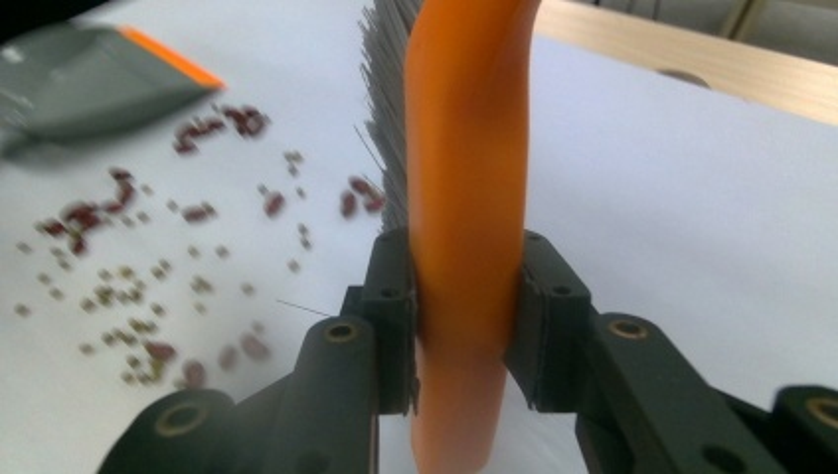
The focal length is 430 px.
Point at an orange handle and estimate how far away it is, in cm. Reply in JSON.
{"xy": [467, 68], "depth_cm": 6.8}
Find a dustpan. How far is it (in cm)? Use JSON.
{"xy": [93, 79], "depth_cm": 37.8}
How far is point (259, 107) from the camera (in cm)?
33.0
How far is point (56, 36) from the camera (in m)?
0.394
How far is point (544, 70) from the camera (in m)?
0.319
